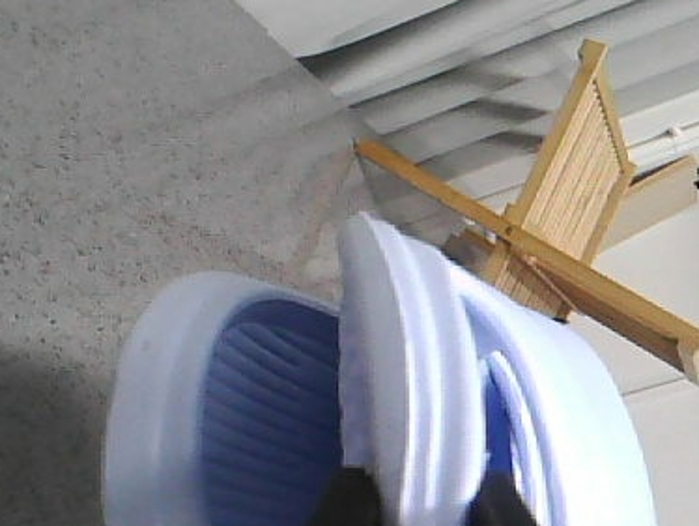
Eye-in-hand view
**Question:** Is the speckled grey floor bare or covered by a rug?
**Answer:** The part of the floor in view is bare.

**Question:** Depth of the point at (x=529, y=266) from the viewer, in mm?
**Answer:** 882 mm

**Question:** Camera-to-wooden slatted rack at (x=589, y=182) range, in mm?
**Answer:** 1045 mm

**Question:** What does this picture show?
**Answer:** It shows a pair of pale blue slide slippers close to the camera, with a speckled grey floor and a slatted wooden rack behind them.

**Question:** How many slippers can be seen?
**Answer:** There are two slippers.

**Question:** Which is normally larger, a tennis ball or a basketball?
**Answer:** A basketball

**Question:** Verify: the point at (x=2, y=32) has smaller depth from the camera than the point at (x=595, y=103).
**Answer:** Yes

